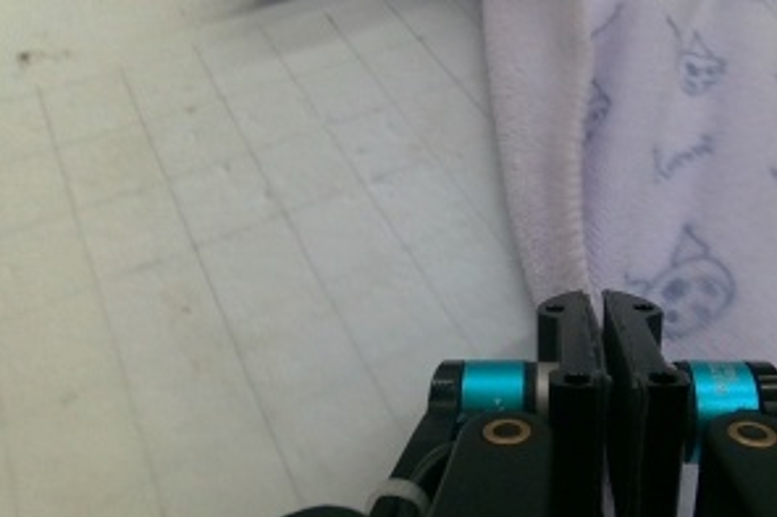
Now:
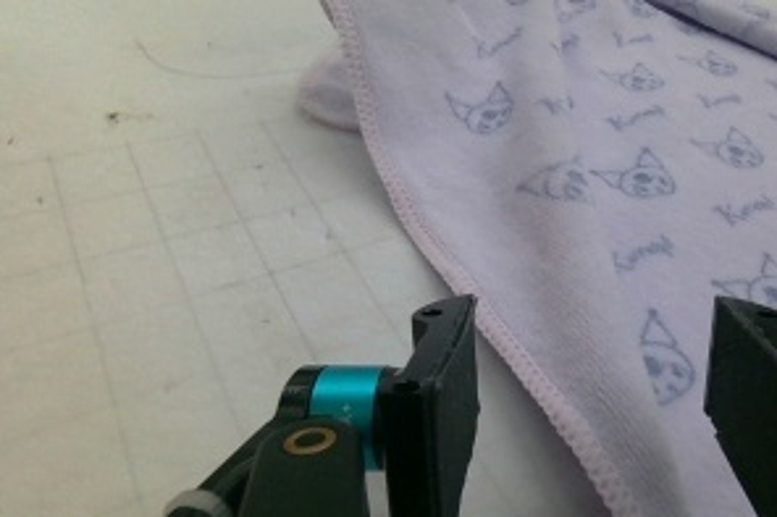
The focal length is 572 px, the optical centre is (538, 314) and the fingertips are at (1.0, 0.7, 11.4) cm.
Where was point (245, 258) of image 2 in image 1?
[167, 229]
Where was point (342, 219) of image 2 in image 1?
[284, 170]
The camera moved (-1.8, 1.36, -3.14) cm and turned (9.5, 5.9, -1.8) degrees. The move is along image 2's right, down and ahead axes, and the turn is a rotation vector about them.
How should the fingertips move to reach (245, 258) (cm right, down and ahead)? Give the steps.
Same point in image 1: (167, 229)
Lens distortion: small
With the camera's turn undone = (167, 229) rotated by (-9.5, -5.9, 1.8) degrees = (84, 308)
Shift in x = 84 − 245 = -161 px
Pixels from centre = 84 − 538 = -454 px
Depth = (focal length × move right − pixels from centre × move ahead) / shift = (572 × (-1.8) − (-454) × (-3.14)) / (-161) = (-1029.6 − 1425.56) / (-161) = -2455.16 / (-161) = 15.2 cm
Right of the camera = (x − centre x) × depth / focal length = (245 − 538) × 15.2 / 572 = -7.8 cm
Down from the camera = (y − centre y) × depth / focal length = (258 − 314) × 15.2 / 572 = -1.5 cm
Offset = (right, down, depth) − fingertips = (-7.8, -1.5, 15.2) − (1.0, 0.7, 11.4) = (-8.8, -2.2, 3.8) cm
Between the fingers? no
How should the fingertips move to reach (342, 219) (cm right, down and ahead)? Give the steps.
Same point in image 1: (284, 170)
Lens distortion: small
With the camera's turn undone = (284, 170) rotated by (-9.5, -5.9, 1.8) degrees = (222, 254)
Shift in x = 222 − 342 = -120 px
Pixels from centre = 222 − 538 = -316 px
Depth = (focal length × move right − pixels from centre × move ahead) / shift = (572 × (-1.8) − (-316) × (-3.14)) / (-120) = (-1029.6 − 992.24) / (-120) = -2021.84 / (-120) = 16.8 cm
Right of the camera = (x − centre x) × depth / focal length = (342 − 538) × 16.8 / 572 = -5.8 cm
Down from the camera = (y − centre y) × depth / focal length = (219 − 314) × 16.8 / 572 = -2.8 cm
Offset = (right, down, depth) − fingertips = (-5.8, -2.8, 16.8) − (1.0, 0.7, 11.4) = (-6.8, -3.5, 5.4) cm
Between the fingers? no
